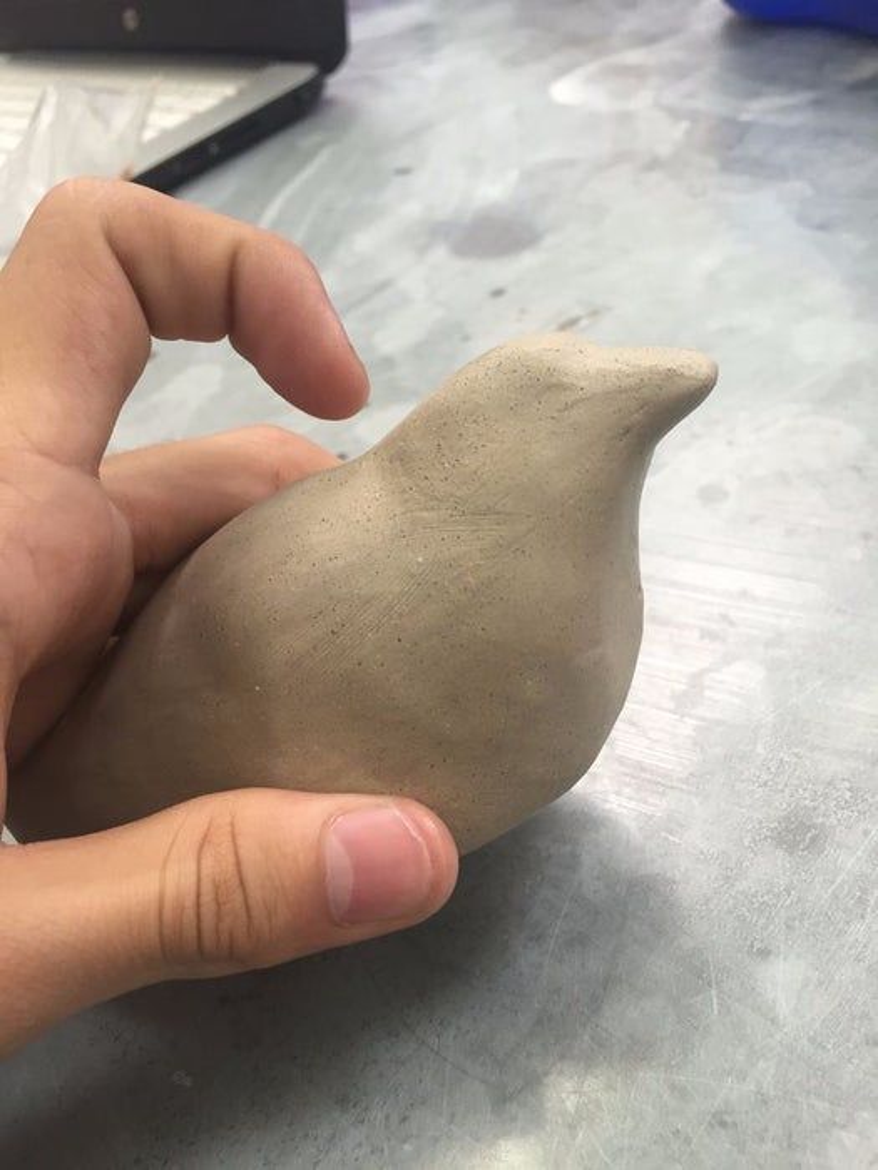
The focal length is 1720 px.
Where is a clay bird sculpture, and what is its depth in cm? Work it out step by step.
Position in the image: (397, 610)
Endpoints: (25, 836), (713, 380)
Size in pixels = √((713 − 25)² + (836 − 380)²) = 825 px
Real size ≈ 10.5 cm
Depth = focal length × real size / size in pixels = 1720 × 10.5 / 825 = 21.9 cm
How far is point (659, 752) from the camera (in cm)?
26.9
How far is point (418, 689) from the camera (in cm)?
21.4
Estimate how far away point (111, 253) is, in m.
0.252
